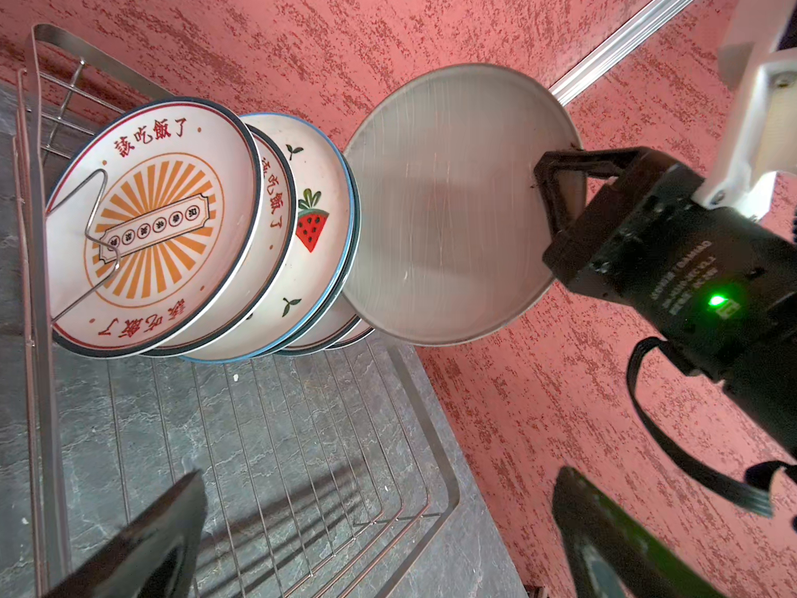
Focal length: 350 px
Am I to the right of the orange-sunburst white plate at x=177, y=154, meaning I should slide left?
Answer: yes
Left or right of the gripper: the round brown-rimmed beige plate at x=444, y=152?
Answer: right
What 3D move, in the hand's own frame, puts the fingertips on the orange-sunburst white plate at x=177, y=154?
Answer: left 151 mm, up 53 mm, forward 214 mm
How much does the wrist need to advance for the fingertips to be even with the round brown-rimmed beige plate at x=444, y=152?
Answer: about 240 mm
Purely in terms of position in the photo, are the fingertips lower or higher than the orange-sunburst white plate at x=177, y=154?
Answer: lower
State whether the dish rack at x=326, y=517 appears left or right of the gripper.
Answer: left
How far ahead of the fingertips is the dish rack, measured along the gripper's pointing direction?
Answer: about 153 mm
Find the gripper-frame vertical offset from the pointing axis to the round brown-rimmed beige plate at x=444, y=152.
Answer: up 51 mm
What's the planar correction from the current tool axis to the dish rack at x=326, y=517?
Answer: left 52 mm, down 261 mm
